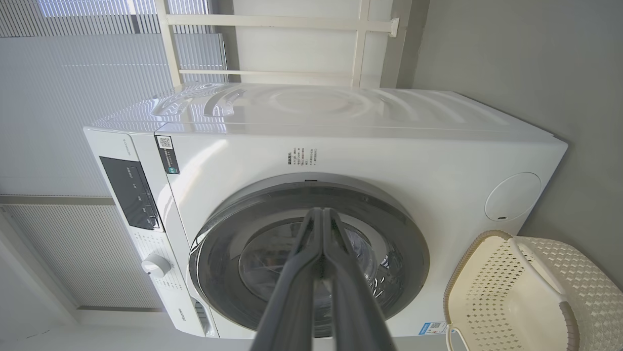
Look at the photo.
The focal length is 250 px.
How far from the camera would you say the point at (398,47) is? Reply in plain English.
About 91.8cm.
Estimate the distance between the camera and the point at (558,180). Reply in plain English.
Roughly 40.6cm.
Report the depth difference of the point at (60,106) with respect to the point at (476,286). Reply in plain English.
Roughly 58.0cm farther from the camera.
